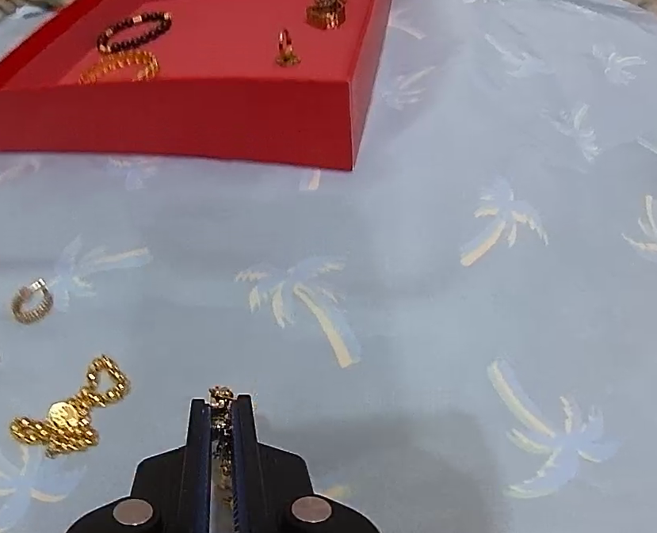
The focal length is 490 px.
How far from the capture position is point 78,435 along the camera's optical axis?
0.437ft

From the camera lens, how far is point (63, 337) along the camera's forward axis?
0.528 ft

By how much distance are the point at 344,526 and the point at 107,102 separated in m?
0.224

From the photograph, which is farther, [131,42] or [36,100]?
[131,42]

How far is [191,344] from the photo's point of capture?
0.526 feet

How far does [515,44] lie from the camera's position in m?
0.308

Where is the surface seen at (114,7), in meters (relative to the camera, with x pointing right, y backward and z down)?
(-0.178, -0.366, -0.238)

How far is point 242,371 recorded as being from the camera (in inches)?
6.04

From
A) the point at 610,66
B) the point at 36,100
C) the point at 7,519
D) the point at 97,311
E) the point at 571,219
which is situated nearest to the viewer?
the point at 7,519

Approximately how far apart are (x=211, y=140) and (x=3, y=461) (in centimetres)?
17.0

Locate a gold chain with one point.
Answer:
[70,420]

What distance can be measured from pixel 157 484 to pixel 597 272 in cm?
18.1

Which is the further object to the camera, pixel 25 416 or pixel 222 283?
pixel 222 283

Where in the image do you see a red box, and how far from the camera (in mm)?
(173,127), 225 mm

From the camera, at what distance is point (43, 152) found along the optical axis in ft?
0.843

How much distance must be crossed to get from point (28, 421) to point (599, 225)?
9.64 inches

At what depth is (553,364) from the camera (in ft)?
0.504

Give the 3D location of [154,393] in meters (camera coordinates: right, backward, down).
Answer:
(-0.055, -0.147, 0.041)

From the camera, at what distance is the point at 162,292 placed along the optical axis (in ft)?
0.580
